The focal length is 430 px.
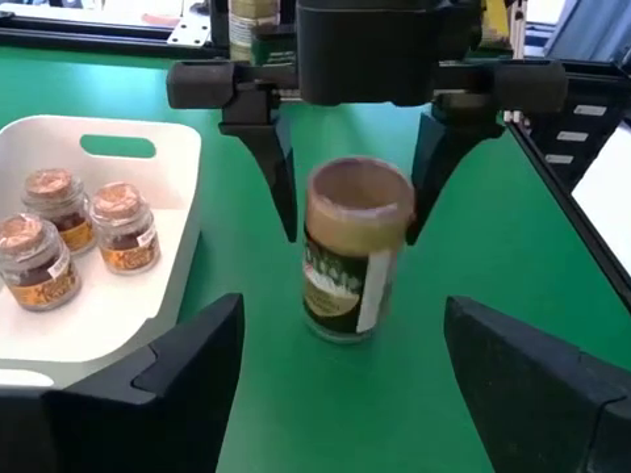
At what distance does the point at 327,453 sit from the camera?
23.6 centimetres

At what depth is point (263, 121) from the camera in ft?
0.675

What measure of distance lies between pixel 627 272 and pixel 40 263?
44.6 centimetres

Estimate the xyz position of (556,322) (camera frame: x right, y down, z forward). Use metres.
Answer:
(0.178, 0.064, 0.321)

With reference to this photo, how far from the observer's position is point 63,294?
274 mm

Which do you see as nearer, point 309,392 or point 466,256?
point 309,392

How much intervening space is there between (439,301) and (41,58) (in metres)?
0.592

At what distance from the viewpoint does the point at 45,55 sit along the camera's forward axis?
0.561 metres

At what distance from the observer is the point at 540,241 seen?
0.387 m

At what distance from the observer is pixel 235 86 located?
198 millimetres

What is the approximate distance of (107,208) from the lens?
269 millimetres

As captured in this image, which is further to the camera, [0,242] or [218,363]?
[0,242]

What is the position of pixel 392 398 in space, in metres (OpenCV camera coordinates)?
(0.047, 0.100, 0.264)

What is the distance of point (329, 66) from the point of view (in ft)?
0.488

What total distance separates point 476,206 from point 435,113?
0.226 m

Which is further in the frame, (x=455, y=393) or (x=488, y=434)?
(x=455, y=393)

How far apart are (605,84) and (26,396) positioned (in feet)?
2.534

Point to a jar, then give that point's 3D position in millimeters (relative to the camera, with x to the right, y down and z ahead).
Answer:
[354, 268], at (21, 17, 230)
